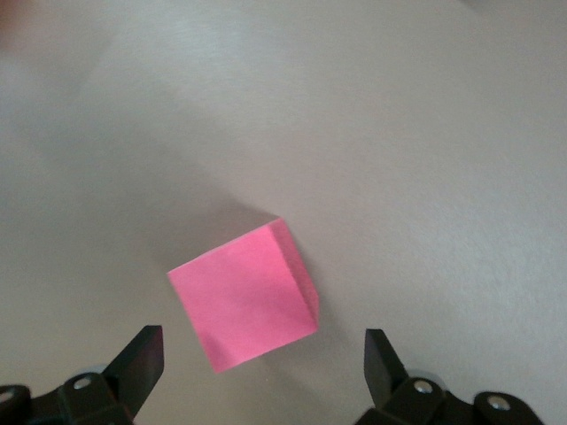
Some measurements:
* **the red block range from camera:** 173 mm.
* **the red block side relative to gripper (left/right):** Left.
